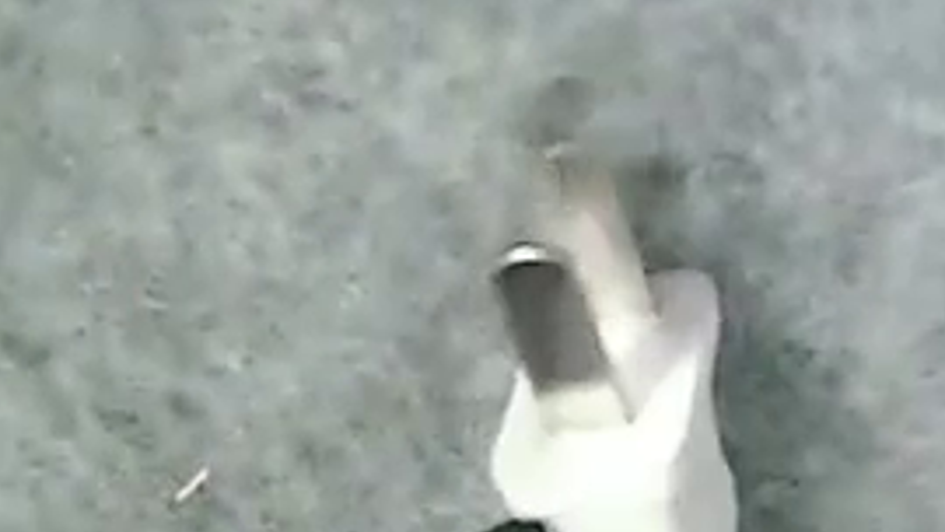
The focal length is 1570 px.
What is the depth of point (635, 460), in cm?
11.2
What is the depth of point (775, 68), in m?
0.119
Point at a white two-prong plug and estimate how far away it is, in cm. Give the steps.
Location: (610, 442)
Edges: (495, 472), (720, 439)
Span in the image = sqrt((720 - 495)^2 + (472 - 439)^2) = 227 px
True span: about 1.7 cm
Depth = focal length * true span / span in the image = 1570 * 1.7 / 227 = 11.8 cm
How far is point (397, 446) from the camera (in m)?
0.142
